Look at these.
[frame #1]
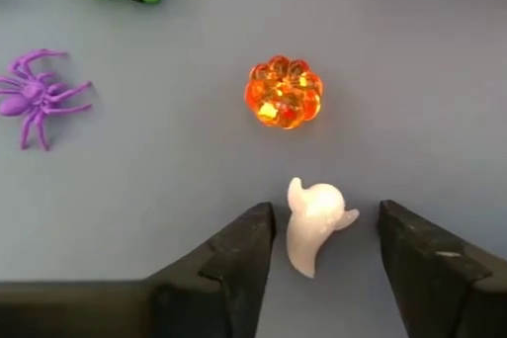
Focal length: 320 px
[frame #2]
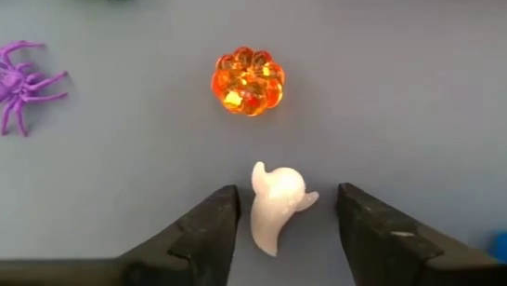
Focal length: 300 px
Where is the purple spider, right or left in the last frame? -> left
